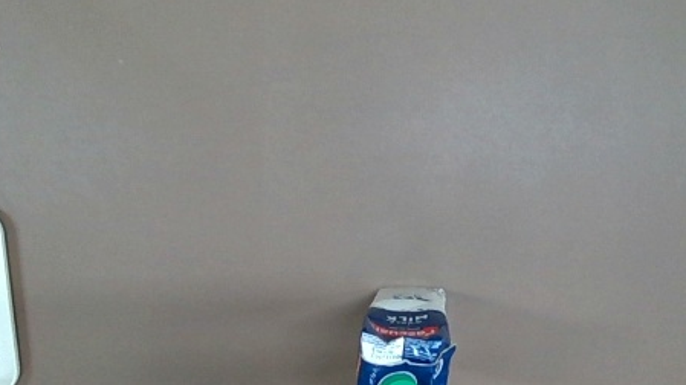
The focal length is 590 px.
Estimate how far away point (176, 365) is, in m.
0.667
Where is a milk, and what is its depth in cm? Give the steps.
Location: (402, 368)
Edges: (359, 346), (455, 354)
Span in the image = √((455 − 359)² + (354 − 346)²) = 96 px
True span ≈ 7.7 cm
Distance = focal length × true span / span in the image = 590 × 7.7 / 96 = 47.3 cm
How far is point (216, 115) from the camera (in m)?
0.628
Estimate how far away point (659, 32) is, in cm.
59.8
